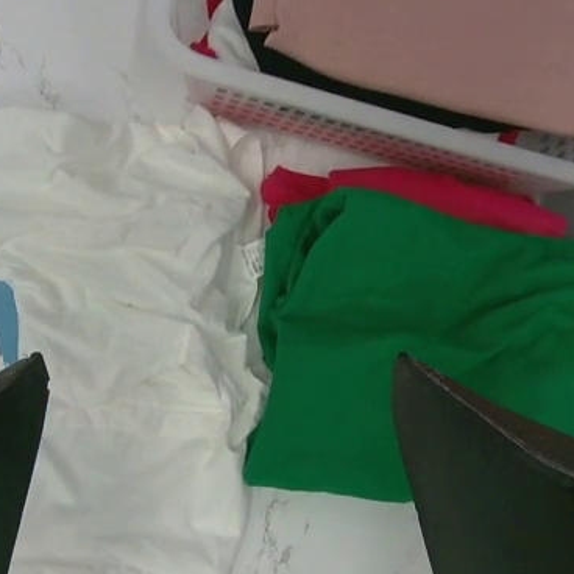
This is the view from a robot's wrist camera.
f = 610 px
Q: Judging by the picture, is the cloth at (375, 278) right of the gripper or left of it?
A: right
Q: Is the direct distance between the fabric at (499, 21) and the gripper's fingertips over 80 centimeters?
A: no
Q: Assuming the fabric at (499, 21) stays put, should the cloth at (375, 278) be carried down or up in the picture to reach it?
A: up
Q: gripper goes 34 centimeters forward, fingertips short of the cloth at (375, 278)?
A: no
